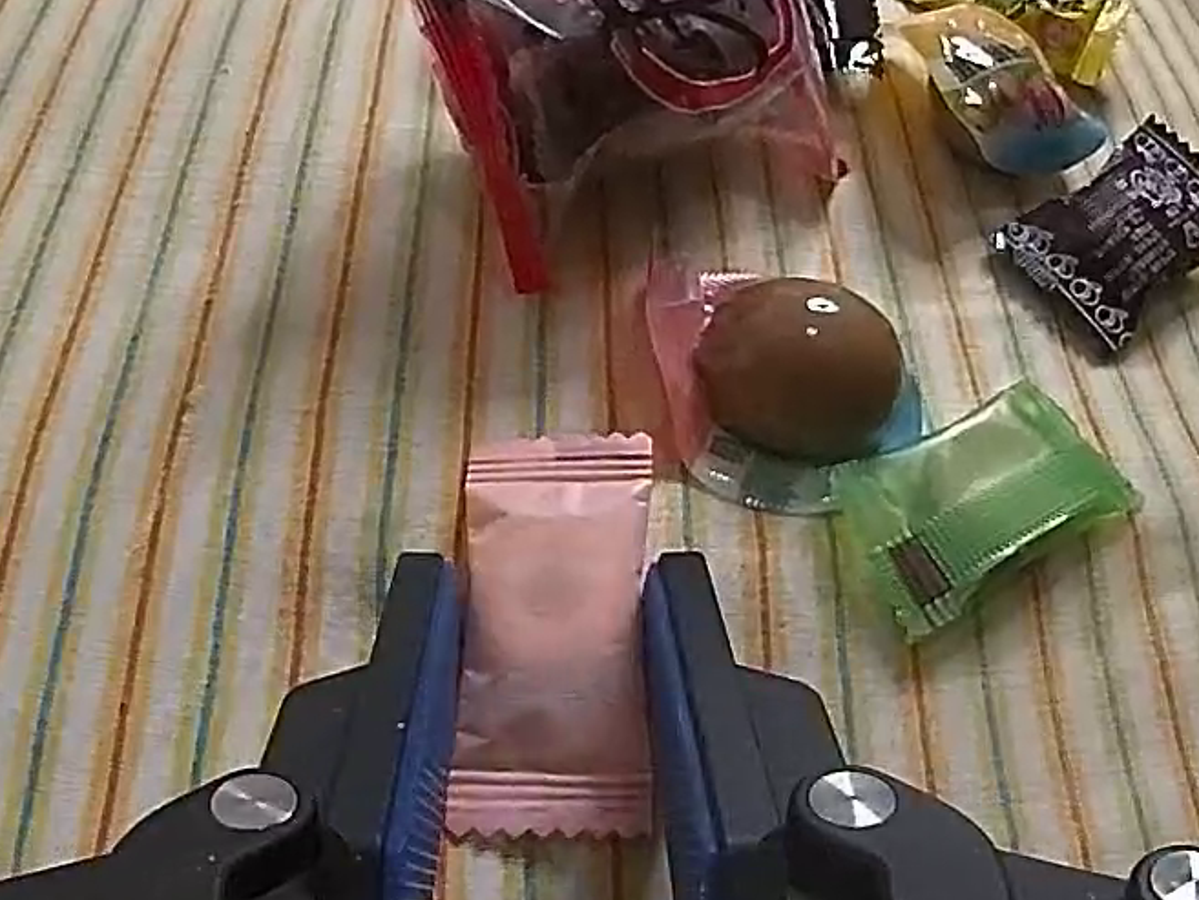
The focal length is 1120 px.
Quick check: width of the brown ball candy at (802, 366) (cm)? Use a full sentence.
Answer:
In reality, the brown ball candy at (802, 366) is 2.8 centimetres wide.
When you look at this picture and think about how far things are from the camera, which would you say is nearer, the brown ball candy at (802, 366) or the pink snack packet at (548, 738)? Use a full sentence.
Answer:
Comparing the brown ball candy at (802, 366) and the pink snack packet at (548, 738), the smaller distance from the camera belongs to the pink snack packet.
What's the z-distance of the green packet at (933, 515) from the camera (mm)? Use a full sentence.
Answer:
The estimated depth of the green packet at (933, 515) from the camera is 135 millimetres.
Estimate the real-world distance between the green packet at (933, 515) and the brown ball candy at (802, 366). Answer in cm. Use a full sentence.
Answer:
Taking depth into account, the green packet at (933, 515) and the brown ball candy at (802, 366) are 2.6 centimetres apart.
